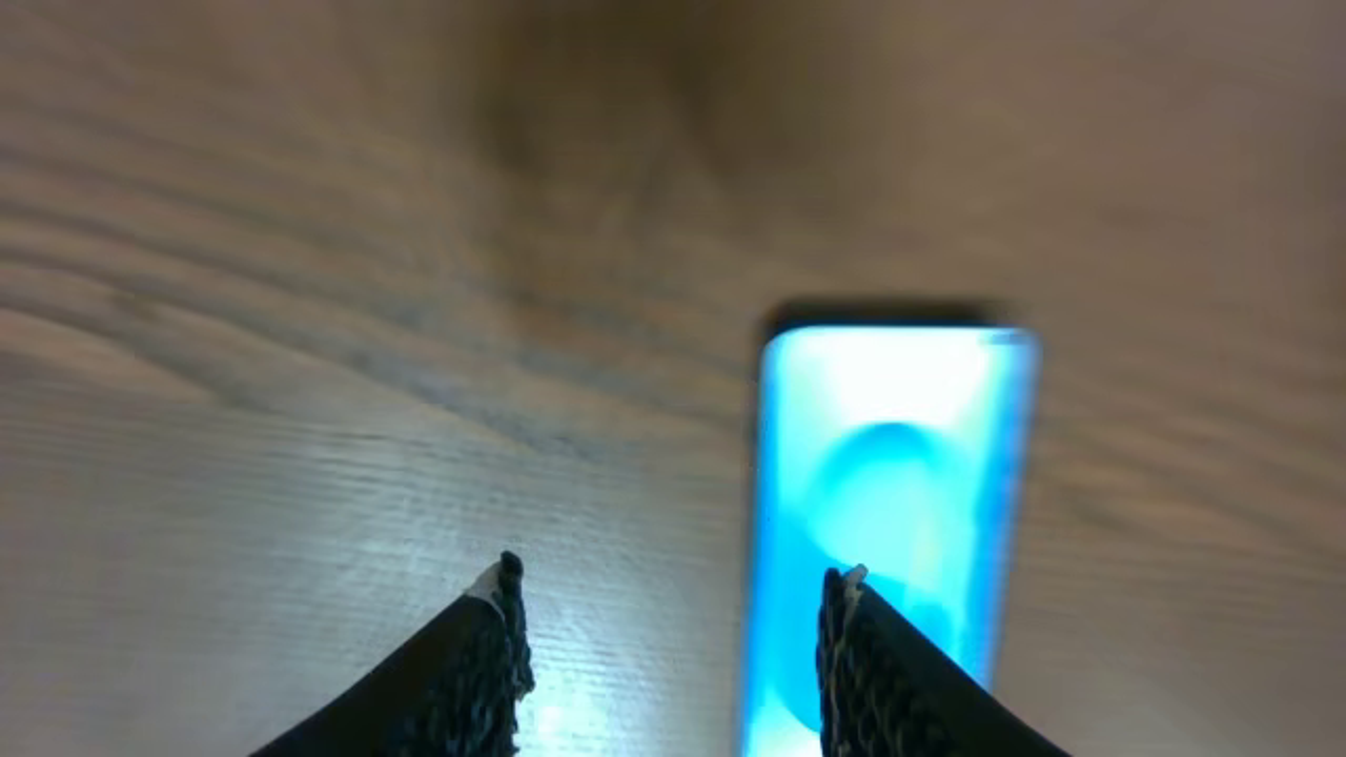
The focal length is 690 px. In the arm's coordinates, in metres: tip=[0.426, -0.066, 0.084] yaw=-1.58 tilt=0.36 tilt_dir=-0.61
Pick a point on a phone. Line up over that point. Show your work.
Phone: at (894, 379)
Spot straight below the gripper: (604, 450)
Offset right in the image ≈ 0.079 m
Offset up in the image ≈ 0.019 m
Image right, in the arm's axes = (cos(yaw), sin(yaw)) = (cos(-1.58), sin(-1.58)) = (-0.009, -1.000)
Image up, in the arm's axes = (-sin(yaw), cos(yaw)) = (1.000, -0.009)
Move = offset right · image right + offset up · image up = 0.079 · (-0.009, -1.000) + 0.019 · (1.000, -0.009) = (0.018, -0.079) m
Goal = tip + move = (0.426, -0.066) + (0.018, -0.079) = (0.444, -0.145) m
Distance to move = √(0.018² + (-0.079)²) = 0.081 m
Lined up already (within 0.02 m)? 0.081 ≥ 0.02, so no
